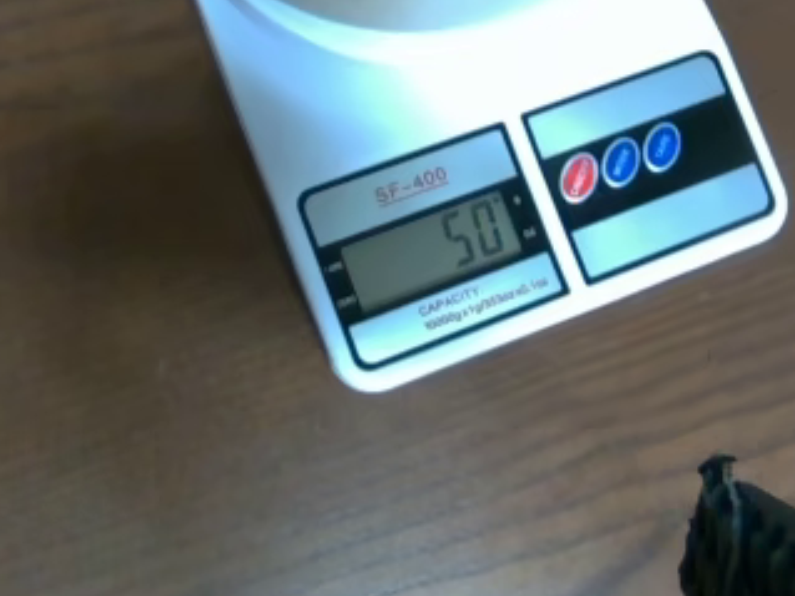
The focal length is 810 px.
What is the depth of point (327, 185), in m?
0.239
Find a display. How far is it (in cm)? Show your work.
Pixel: (449, 243)
Edge pixels: (353, 280), (509, 221)
Size in pixels = √((509 − 353)² + (280 − 221)²) = 167 px
Physical size ≈ 5.0 cm
Distance from the camera = focal length × physical size / size in pixels = 810 × 5.0 / 167 = 24.3 cm
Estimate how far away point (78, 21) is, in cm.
26.9
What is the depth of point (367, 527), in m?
0.236
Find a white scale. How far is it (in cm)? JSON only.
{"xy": [514, 163], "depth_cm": 24.4}
